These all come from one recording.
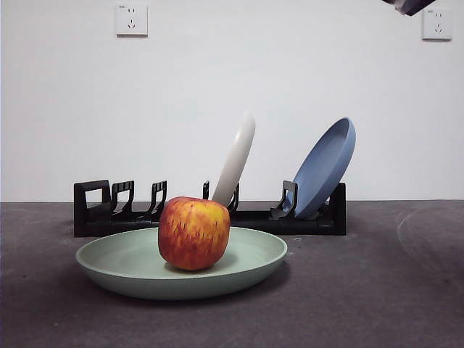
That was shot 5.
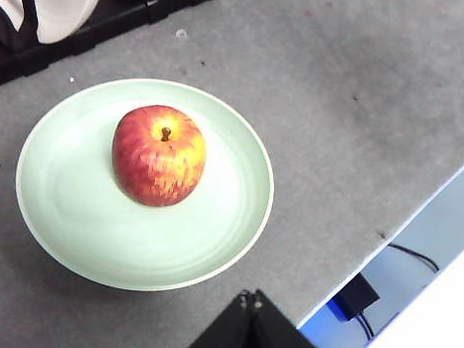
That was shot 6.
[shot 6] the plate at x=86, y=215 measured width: 20 centimetres
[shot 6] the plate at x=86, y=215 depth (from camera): 36 centimetres
